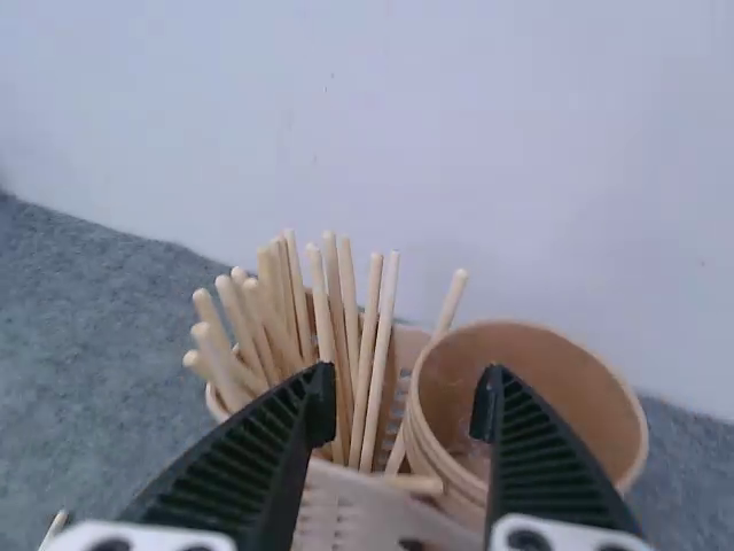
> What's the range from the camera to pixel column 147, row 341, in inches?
About 14.9 in
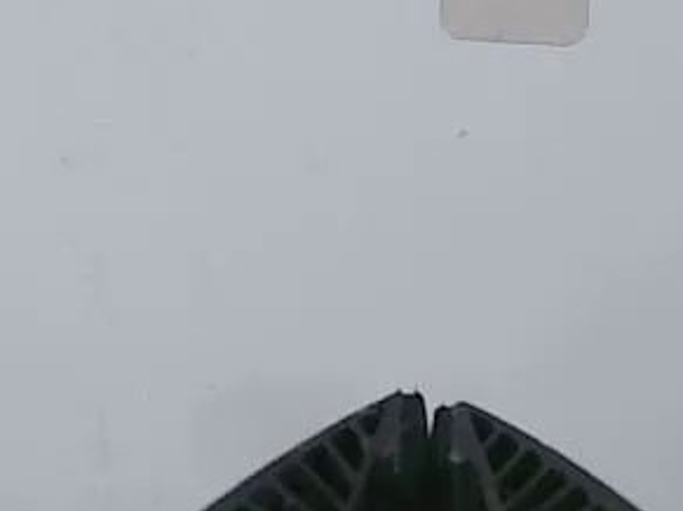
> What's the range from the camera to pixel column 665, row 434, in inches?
About 17.4 in
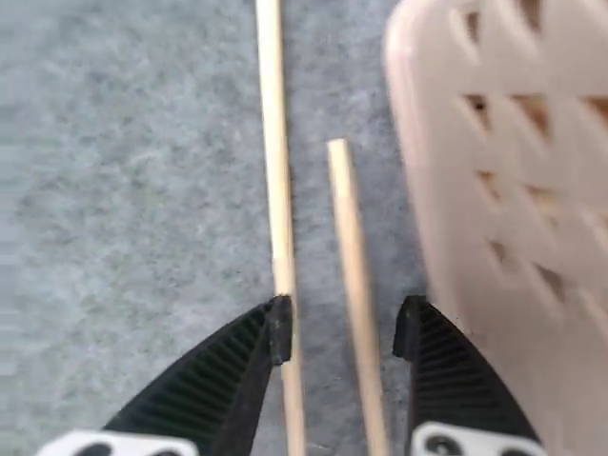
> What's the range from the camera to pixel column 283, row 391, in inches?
About 5.9 in
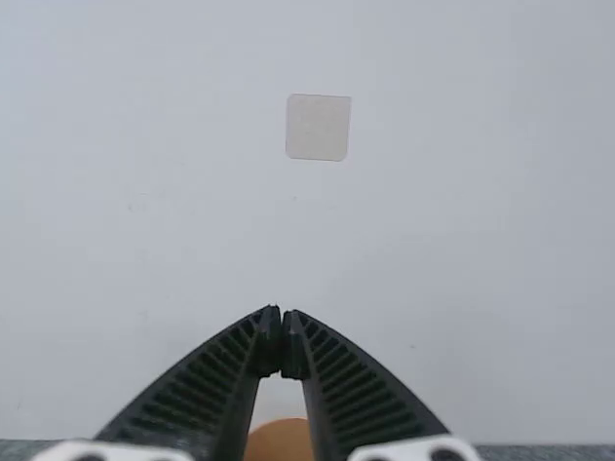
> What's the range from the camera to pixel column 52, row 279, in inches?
About 18.0 in
